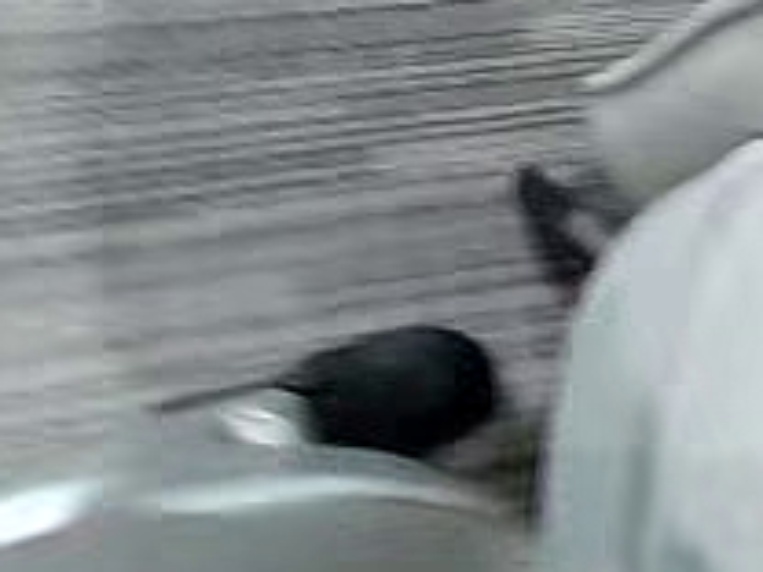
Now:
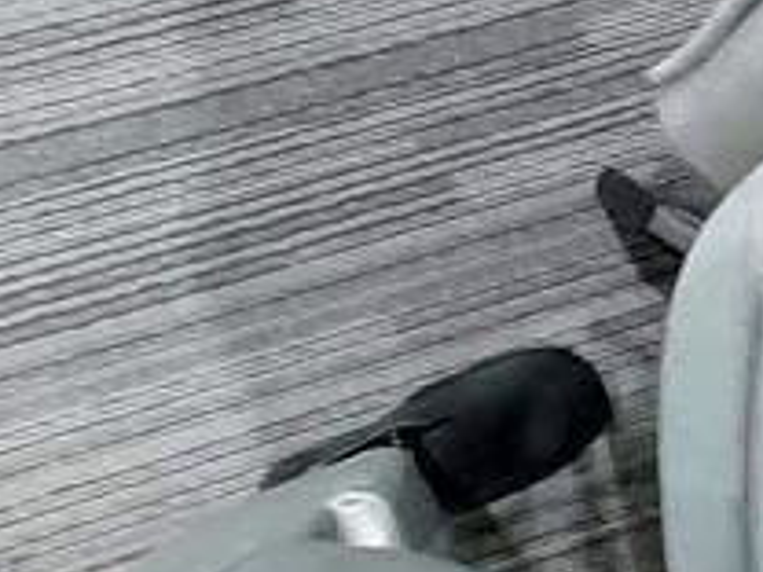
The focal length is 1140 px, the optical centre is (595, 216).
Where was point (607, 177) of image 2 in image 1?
[526, 174]
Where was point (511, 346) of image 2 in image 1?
[405, 323]
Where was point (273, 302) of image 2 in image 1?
[173, 246]
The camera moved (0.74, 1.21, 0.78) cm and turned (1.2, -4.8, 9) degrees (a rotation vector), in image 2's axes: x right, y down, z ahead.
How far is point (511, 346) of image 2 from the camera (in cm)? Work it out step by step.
Match in image 1: (405, 323)
Lens distortion: small
Without the rotation = (405, 323) rotated by (-1.2, 4.8, -9) degrees = (522, 367)
Shift in y = 367 - 346 = 21 px
Pixels from centre = 367 - 216 = 151 px
Depth = (focal length * move down - pixels from centre * move ahead) / shift = (1140 * 1.21 - 151 * 0.78) / 21 = (1379.4 - 117.78) / 21 = 1261.62 / 21 = 60.1 cm
